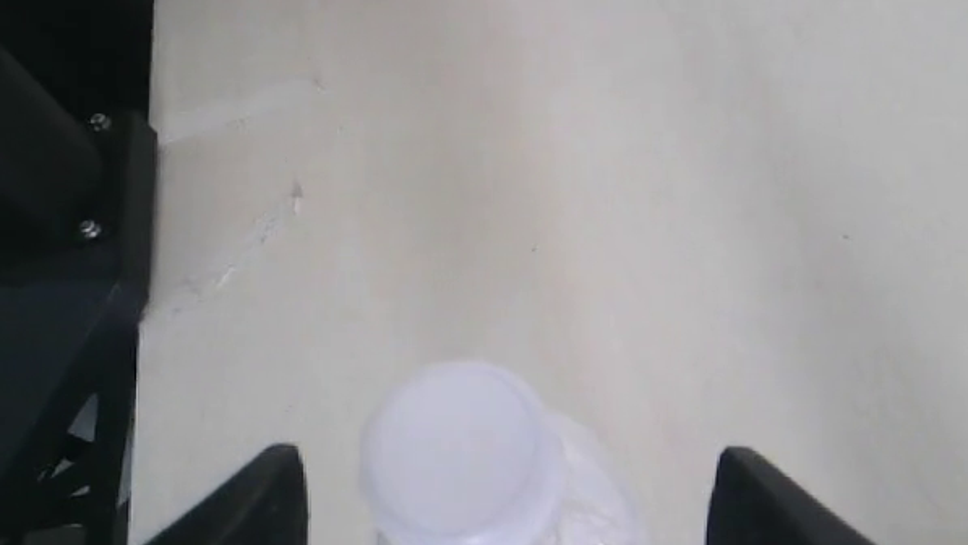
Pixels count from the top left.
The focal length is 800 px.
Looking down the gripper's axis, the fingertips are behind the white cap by 0.6 centimeters.
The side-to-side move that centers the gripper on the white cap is 0.8 centimeters left.
